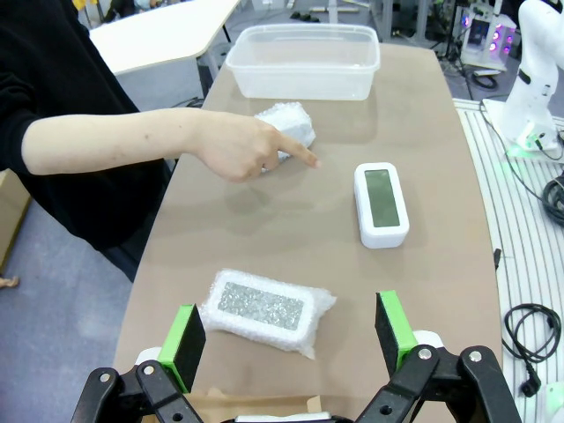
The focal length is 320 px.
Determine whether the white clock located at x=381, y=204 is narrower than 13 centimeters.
yes

